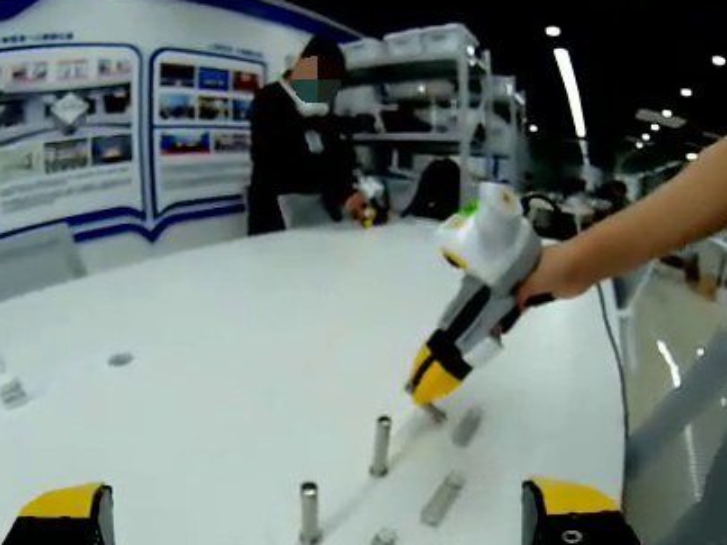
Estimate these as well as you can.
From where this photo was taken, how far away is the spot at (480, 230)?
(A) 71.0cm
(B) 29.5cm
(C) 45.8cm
B
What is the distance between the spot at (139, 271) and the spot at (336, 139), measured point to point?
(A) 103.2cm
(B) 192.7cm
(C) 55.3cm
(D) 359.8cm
A
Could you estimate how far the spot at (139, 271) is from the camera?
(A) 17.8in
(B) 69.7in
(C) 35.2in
C
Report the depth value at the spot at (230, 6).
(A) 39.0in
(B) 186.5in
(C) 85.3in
C
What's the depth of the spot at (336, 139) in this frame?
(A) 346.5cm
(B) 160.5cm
B
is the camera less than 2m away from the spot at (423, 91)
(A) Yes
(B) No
B
